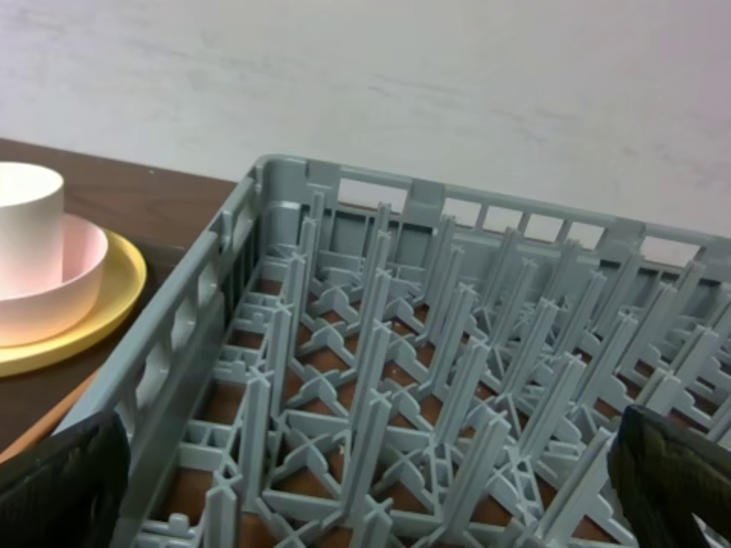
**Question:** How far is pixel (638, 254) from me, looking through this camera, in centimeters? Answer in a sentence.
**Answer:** Measured from the camera, pixel (638, 254) is 44.5 centimetres away.

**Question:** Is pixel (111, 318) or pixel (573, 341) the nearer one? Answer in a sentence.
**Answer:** Of pixel (111, 318) and pixel (573, 341), the lower depth value goes to pixel (111, 318).

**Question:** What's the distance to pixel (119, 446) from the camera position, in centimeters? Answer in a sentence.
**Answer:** From the viewpoint of this photo, pixel (119, 446) is 9.4 centimetres away.

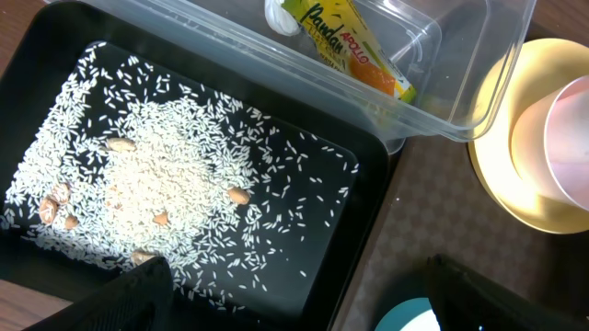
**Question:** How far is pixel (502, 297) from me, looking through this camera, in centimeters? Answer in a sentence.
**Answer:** Measured from the camera, pixel (502, 297) is 6.5 centimetres away.

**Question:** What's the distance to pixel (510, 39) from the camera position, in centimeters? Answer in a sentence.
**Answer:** From the viewpoint of this photo, pixel (510, 39) is 18.3 centimetres away.

